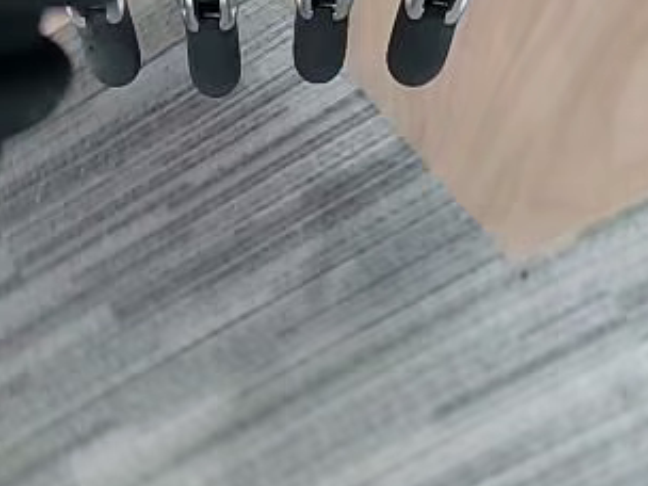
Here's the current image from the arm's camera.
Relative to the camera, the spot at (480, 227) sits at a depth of 26 inches.
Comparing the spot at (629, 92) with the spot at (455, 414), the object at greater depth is the spot at (455, 414).
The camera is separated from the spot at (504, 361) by 25 inches.
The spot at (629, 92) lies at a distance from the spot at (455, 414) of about 16 inches.
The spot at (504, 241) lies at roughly 23 inches from the camera.
